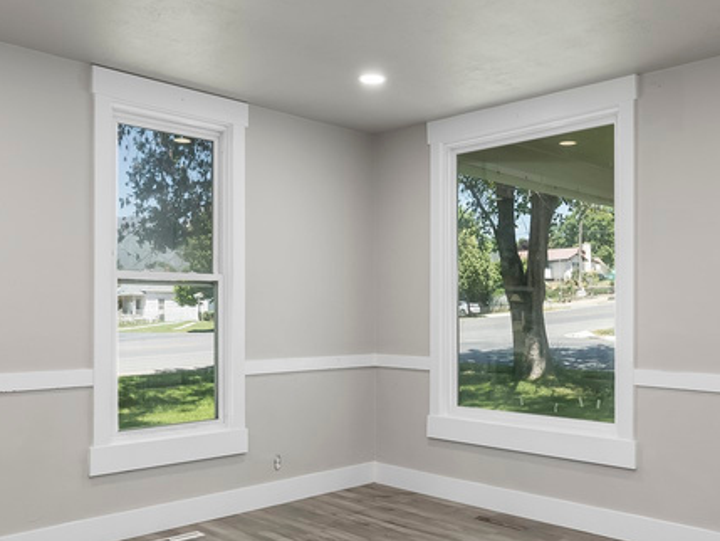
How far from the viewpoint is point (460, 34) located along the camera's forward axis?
372 centimetres

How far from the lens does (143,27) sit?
377 cm

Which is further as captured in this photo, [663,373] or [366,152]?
[366,152]

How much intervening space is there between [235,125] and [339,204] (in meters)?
0.99

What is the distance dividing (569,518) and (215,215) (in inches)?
113

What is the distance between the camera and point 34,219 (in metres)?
4.08

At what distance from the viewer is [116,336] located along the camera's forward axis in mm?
4428

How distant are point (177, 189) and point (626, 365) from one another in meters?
2.85

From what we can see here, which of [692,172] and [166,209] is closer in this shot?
[692,172]

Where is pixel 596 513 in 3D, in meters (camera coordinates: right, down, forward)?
(1.36, 1.40, 4.28)

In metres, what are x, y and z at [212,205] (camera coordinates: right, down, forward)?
(-0.92, -0.39, 5.02)

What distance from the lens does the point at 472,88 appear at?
4.61m

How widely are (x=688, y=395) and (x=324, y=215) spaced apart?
8.90 feet

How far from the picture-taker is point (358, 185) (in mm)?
5736

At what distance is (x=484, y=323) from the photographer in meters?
5.21

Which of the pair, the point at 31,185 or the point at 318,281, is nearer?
the point at 31,185

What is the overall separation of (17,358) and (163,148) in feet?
4.96

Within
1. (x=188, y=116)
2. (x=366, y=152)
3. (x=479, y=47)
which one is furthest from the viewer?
(x=366, y=152)

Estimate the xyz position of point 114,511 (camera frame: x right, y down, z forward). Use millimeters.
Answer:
(-1331, 1333, 4287)

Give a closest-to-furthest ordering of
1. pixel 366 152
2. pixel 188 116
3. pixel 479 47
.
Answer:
pixel 479 47 → pixel 188 116 → pixel 366 152

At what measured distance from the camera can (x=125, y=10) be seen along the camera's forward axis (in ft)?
11.7

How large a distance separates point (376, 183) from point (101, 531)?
9.94ft

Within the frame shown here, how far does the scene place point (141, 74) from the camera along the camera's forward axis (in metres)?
4.53
